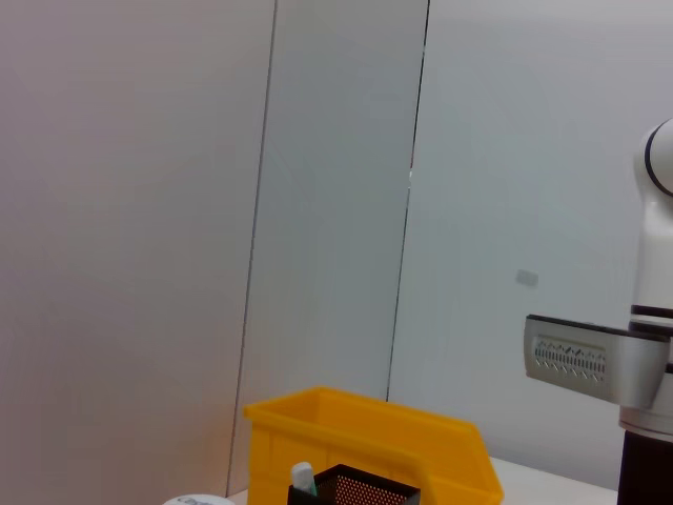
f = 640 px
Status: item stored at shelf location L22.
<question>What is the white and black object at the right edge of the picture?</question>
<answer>It looks like part of a robot arm with a grey attachment sticking out to the left.</answer>
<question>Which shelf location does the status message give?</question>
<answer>Shelf location L22</answer>
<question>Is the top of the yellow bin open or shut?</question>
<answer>Open</answer>
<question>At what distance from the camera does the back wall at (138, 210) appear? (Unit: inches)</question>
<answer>Around 21.1 inches.</answer>
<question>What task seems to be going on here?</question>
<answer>It looks like a robot setup for handling items on a table, but no particular action is plain to see.</answer>
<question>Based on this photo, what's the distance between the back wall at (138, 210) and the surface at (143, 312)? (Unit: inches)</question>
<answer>Around 3.6 inches.</answer>
